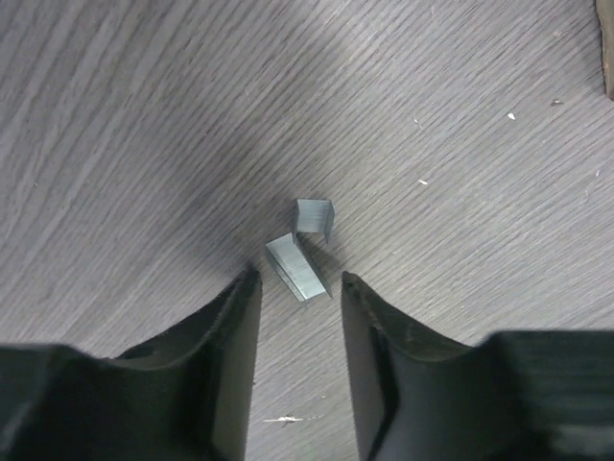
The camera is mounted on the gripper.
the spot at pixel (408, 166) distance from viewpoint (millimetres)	129
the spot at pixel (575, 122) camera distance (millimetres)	127
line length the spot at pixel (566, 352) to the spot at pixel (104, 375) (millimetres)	46
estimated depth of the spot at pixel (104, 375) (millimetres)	40
